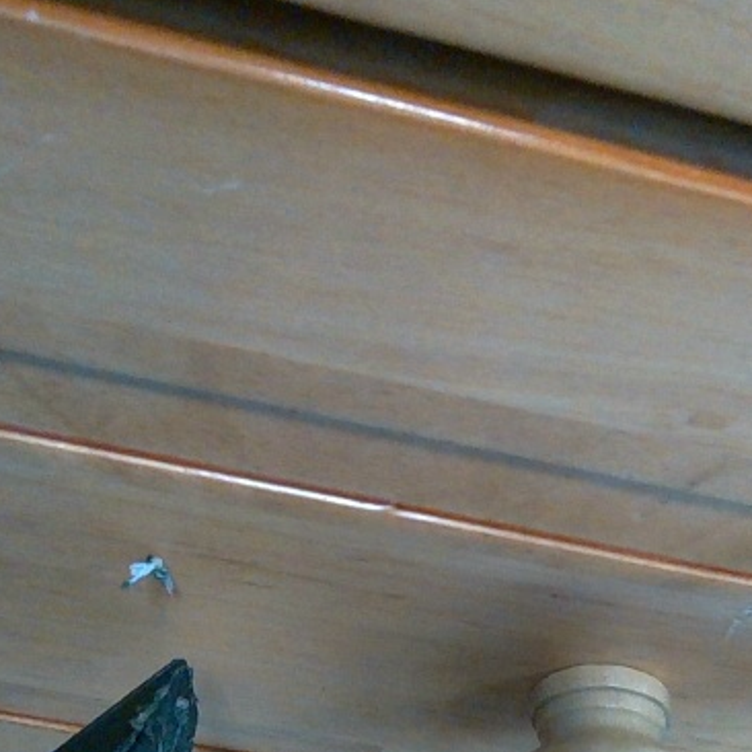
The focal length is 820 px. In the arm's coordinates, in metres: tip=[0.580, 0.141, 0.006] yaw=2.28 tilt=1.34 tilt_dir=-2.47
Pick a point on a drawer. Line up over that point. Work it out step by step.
Drawer: at (411, 467)
Where the gripper would land: (514, 679)
Offset right in the picture ≈ -0.017 m
Offset up in the picture ≈ 0.004 m
Picture right, in the arm's axes = (cos(yaw), sin(yaw)) = (cos(2.28), sin(2.28)) = (-0.651, 0.759)
Picture up, in the arm's axes = (-sin(yaw), cos(yaw)) = (-0.759, -0.651)
Move = offset right × picture right + offset up × picture up = -0.017 × (-0.651, 0.759) + 0.004 × (-0.759, -0.651) = (0.008, -0.016) m
New position = tip + move = (0.580, 0.141) + (0.008, -0.016) = (0.588, 0.125) m
Length of the move = √(0.008² + (-0.016)²) = 0.018 m
Lined up already (within 0.02 m)? 0.018 < 0.02, so yes
